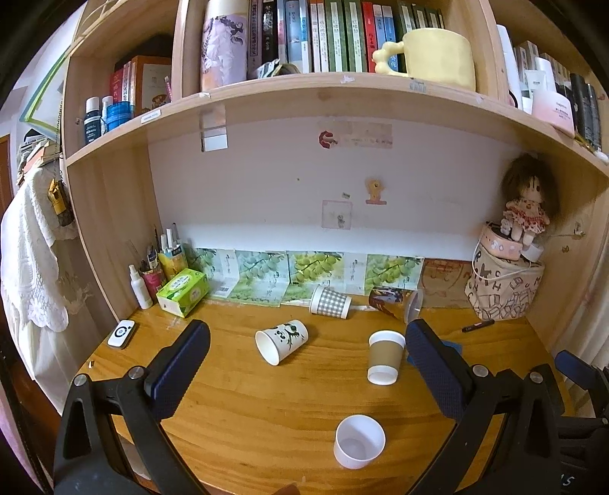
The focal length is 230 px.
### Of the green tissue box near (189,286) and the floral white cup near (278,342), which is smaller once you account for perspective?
the floral white cup

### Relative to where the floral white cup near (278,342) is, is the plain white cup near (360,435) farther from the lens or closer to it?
closer

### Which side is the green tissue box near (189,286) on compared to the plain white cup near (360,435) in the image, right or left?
left

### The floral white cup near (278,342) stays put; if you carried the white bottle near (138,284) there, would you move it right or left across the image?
right

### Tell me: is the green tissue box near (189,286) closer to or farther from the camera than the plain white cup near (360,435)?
farther

